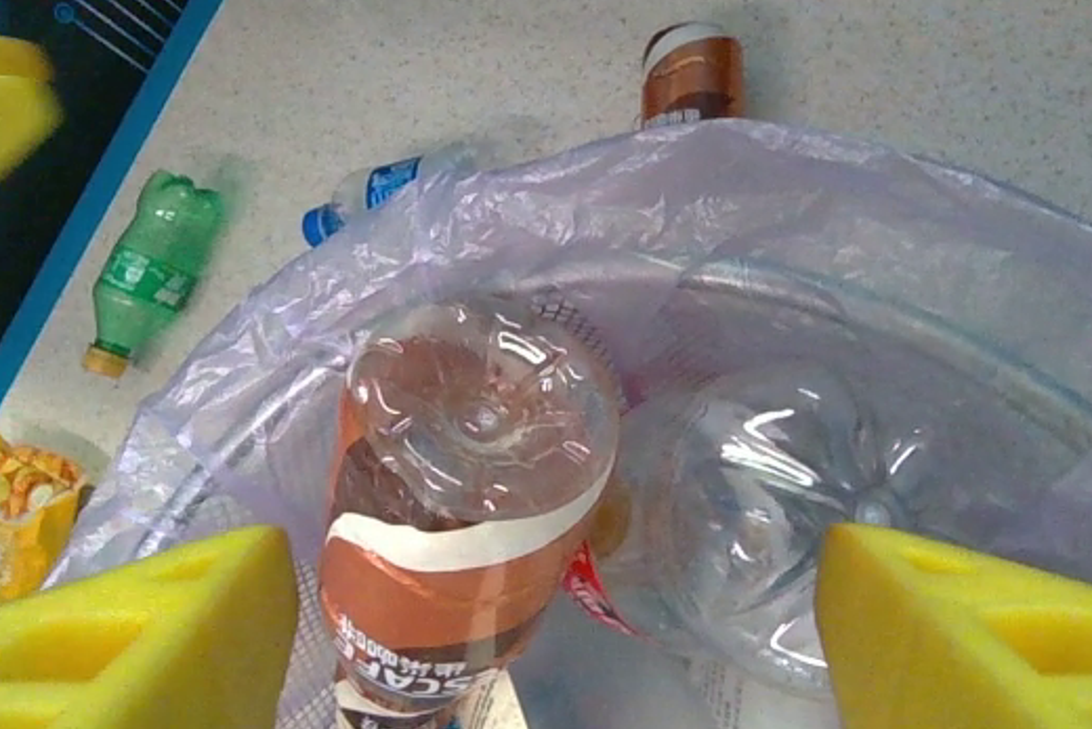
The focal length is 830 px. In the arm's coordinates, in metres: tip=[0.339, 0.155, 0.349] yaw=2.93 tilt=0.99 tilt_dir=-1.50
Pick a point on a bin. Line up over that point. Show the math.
Bin: at (1042, 278)
Where the gripper would land: (716, 612)
Gap right in the image ≈ 0.063 m
Gap up in the image ≈ 0.041 m
Image right, in the arm's axes = (cos(yaw), sin(yaw)) = (cos(2.93), sin(2.93)) = (-0.978, 0.210)
Image up, in the arm's axes = (-sin(yaw), cos(yaw)) = (-0.210, -0.978)
Move = gap right × image right + gap up × image up = 0.063 × (-0.978, 0.210) + 0.041 × (-0.210, -0.978) = (-0.070, -0.027) m
Target = tip + move = (0.339, 0.155) + (-0.070, -0.027) = (0.269, 0.128) m
Length of the move = √((-0.070)² + (-0.027)²) = 0.075 m
Already lined up (within 0.02 m)? 0.075 ≥ 0.02, so no
